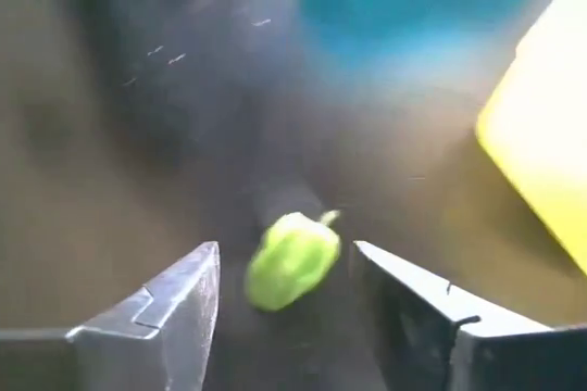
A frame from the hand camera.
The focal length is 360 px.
**Question:** Work out how much the end effector should move sideways and vertically to point at the yellow bin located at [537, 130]. Answer in a sentence.
**Answer:** Go 10.9 cm right and 3.0 cm up.

**Question:** Estimate how much forward motion is left before the fingertips come level with the yellow bin. Tell me briefly.
**Answer:** Approx. 5.4 cm.

